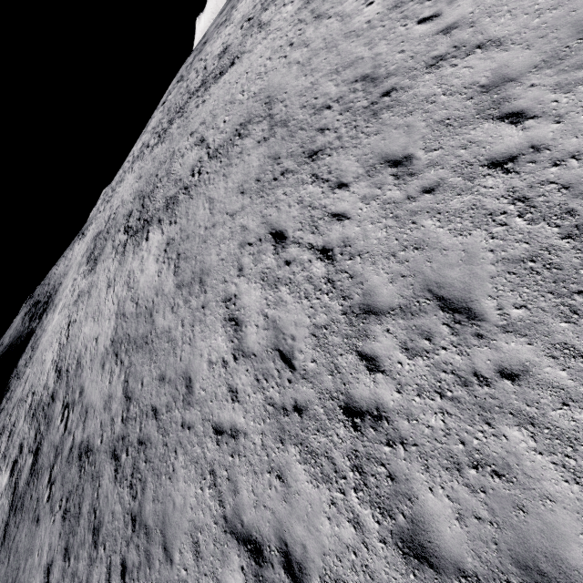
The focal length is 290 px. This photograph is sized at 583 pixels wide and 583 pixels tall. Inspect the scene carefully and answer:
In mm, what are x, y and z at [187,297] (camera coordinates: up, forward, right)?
(-247, 12164, -4352)

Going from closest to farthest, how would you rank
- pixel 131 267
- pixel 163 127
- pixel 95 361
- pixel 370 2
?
pixel 370 2 → pixel 95 361 → pixel 131 267 → pixel 163 127

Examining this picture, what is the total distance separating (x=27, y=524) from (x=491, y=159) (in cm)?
2192

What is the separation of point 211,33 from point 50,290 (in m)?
58.0

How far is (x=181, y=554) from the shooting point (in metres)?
7.20

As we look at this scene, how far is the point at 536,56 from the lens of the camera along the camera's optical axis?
6.12 m

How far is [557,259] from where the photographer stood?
474 centimetres

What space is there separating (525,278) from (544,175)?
78.9 inches

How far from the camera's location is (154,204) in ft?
70.9

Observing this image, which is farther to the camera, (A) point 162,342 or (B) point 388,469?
(A) point 162,342

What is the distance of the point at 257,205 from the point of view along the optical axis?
37.1 ft

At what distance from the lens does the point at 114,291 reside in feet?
63.1

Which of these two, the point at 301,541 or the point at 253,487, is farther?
the point at 253,487

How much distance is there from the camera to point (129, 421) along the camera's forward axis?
36.7 feet

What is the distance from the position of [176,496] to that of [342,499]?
524cm

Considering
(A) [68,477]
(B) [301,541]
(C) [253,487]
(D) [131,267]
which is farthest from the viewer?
(D) [131,267]

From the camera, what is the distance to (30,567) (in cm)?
1138

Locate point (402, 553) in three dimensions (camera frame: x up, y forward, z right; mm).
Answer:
(-4127, 4594, 1744)

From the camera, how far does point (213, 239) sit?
499 inches

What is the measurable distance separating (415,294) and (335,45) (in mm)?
11626

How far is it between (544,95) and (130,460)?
1502 centimetres

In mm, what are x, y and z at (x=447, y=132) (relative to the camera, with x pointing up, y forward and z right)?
(3753, 6883, 3689)
